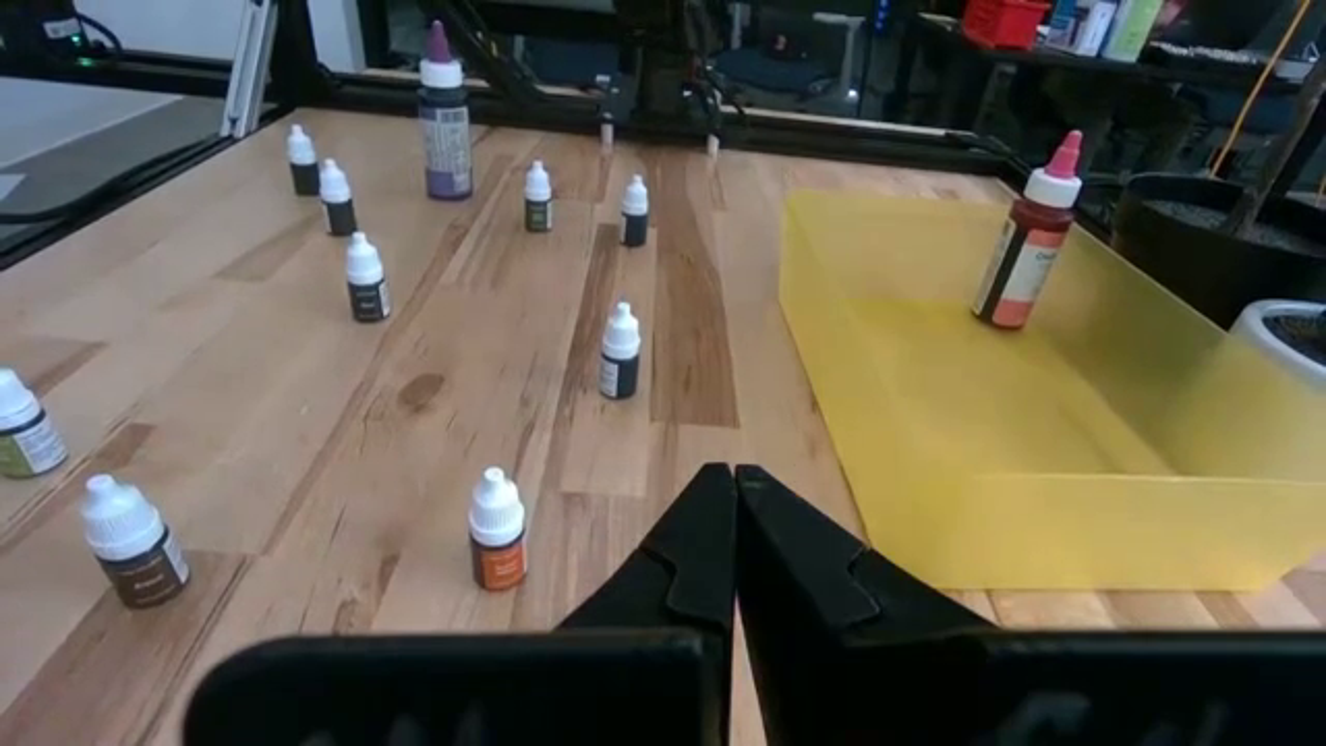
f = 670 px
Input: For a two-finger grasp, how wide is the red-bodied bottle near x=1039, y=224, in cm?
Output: Close to 3.4 centimeters.
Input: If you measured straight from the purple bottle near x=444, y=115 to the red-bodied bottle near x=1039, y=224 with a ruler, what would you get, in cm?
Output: Around 40.7 centimeters.
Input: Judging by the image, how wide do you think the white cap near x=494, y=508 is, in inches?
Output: It's about 0.7 inches across.
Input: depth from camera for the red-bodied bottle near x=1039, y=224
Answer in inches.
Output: Depth: 15.7 inches.
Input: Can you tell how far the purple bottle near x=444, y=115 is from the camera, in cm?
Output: The depth is 48.6 centimeters.
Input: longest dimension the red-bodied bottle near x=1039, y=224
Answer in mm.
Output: It's 124 millimeters long.
